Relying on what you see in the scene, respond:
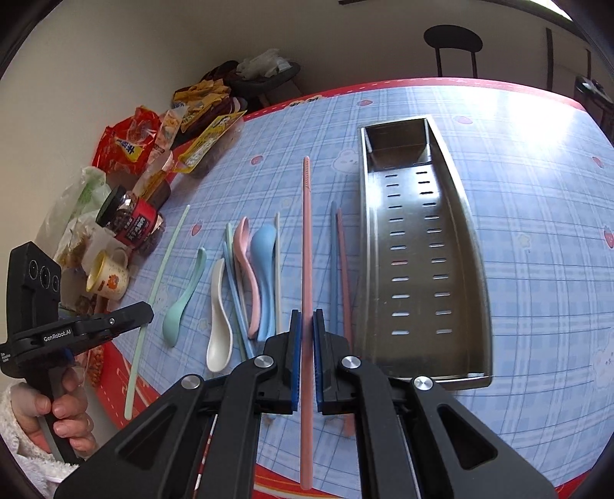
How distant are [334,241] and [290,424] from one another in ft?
0.608

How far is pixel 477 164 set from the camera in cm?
21.0

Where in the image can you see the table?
(537,230)

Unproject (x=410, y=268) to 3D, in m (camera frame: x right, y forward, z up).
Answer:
(0.094, 0.197, -0.011)

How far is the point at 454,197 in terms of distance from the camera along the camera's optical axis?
0.180 meters

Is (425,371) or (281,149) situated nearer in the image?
(425,371)

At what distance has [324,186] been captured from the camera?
0.289 metres

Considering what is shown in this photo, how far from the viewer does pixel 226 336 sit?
0.229 meters

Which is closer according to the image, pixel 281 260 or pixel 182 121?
pixel 281 260

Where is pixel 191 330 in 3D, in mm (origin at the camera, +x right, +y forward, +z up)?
(-149, 271, -97)

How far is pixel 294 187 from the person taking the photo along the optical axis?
31.2 cm

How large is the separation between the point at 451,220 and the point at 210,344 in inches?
11.12

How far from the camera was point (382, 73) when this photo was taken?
849 mm

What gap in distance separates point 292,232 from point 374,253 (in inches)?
4.00

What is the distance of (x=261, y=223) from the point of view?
305mm

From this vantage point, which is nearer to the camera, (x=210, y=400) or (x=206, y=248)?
(x=210, y=400)

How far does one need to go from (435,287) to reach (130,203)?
1.617 feet

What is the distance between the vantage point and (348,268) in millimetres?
224
